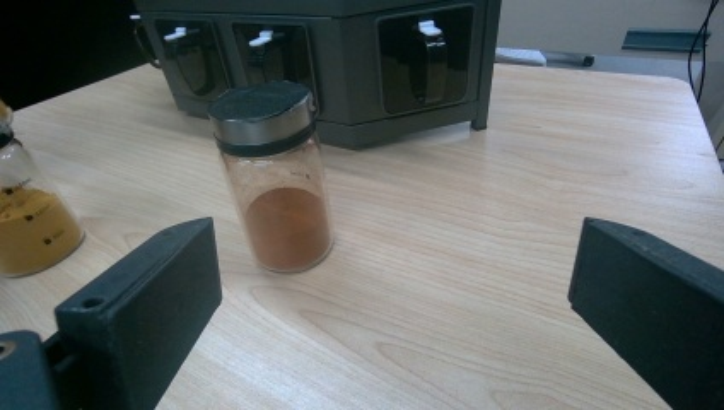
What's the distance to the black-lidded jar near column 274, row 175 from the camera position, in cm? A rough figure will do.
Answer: 20 cm
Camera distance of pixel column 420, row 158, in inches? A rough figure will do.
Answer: 13 in
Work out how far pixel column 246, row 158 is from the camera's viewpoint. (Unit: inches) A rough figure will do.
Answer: 8 in
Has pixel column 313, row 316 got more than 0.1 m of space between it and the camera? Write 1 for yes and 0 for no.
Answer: 1
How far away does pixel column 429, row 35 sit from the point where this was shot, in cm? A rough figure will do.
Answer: 29 cm
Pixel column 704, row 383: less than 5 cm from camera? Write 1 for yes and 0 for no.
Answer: 0
